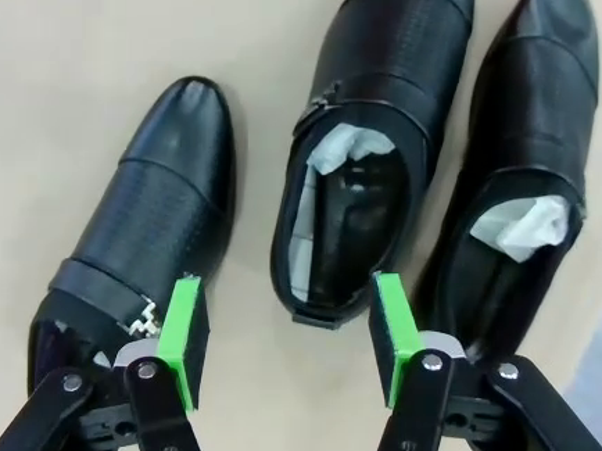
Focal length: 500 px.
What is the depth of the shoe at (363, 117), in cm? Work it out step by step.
Actual size: about 7.3 cm
Opposite edges: (309, 103), (441, 139)
Size in the image = sqrt((441 - 309)^2 + (139 - 103)^2) = 137 px
Depth = focal length * actual size / size in the image = 500 * 7.3 / 137 = 26.6 cm
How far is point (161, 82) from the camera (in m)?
0.361
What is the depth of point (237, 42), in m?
0.352
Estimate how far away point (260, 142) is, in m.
0.350
